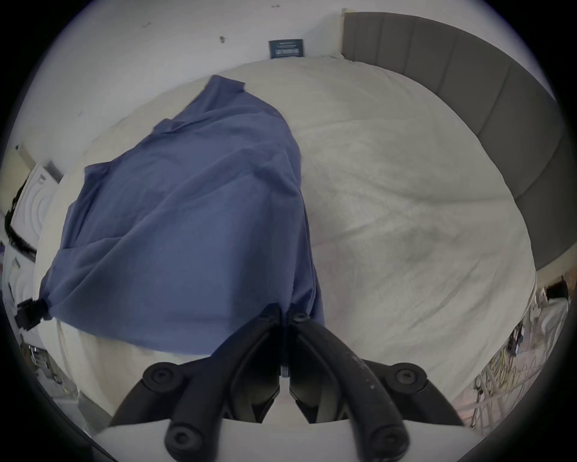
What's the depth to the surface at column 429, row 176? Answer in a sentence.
The distance from the camera to the surface at column 429, row 176 is 166 mm.
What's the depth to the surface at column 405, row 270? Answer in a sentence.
The distance from the camera to the surface at column 405, row 270 is 130 mm.
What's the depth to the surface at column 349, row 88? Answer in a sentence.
The distance from the camera to the surface at column 349, row 88 is 275 mm.
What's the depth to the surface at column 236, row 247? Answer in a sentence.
The distance from the camera to the surface at column 236, row 247 is 144 mm.
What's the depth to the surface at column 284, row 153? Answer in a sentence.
The distance from the camera to the surface at column 284, row 153 is 169 mm.
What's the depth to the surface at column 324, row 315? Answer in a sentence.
The distance from the camera to the surface at column 324, row 315 is 123 mm.
